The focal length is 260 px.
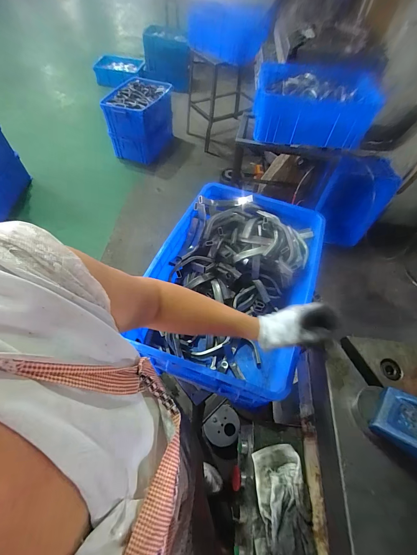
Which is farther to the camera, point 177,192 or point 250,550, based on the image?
point 177,192

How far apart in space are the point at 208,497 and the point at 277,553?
29.11 inches

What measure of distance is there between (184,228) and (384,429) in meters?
0.571

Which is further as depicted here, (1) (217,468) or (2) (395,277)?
(2) (395,277)

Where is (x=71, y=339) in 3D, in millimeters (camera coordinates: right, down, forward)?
(-99, 44, 187)

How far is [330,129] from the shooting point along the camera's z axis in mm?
1128

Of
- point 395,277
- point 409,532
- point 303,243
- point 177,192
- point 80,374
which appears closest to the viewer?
point 80,374

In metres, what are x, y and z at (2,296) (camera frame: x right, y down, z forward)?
(-0.128, 0.012, 0.160)

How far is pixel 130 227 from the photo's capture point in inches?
81.06

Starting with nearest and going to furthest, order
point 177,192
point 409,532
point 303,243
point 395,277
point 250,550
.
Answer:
1. point 409,532
2. point 250,550
3. point 303,243
4. point 395,277
5. point 177,192

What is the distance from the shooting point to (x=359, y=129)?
115.5 centimetres

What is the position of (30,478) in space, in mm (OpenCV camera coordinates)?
(-95, 108, 139)

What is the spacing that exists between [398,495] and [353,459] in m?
0.060

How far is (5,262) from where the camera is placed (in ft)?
0.541

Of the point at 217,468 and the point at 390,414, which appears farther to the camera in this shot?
the point at 217,468

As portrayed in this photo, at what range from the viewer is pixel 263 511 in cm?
41.7

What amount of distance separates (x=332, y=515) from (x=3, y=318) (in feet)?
1.564

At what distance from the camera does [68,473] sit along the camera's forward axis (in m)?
0.154

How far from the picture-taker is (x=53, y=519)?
146mm

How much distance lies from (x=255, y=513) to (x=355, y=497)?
0.168 m

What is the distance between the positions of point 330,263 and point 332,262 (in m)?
0.015

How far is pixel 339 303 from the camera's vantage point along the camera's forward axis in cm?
162.1

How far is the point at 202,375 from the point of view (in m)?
0.473
